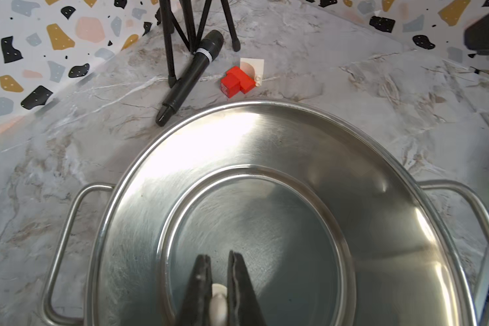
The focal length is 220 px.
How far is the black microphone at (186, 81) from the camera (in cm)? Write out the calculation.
True span ≈ 22.8 cm
Edge pixels: (158, 124), (219, 32)
Span in the image = √((219 − 158)² + (124 − 32)²) = 110 px
Distance from the camera = focal length × true span ÷ span in the image = 220 × 22.8 ÷ 110 = 45.6 cm
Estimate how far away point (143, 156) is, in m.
0.203
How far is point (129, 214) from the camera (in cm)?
20.6
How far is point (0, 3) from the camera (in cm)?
35.5
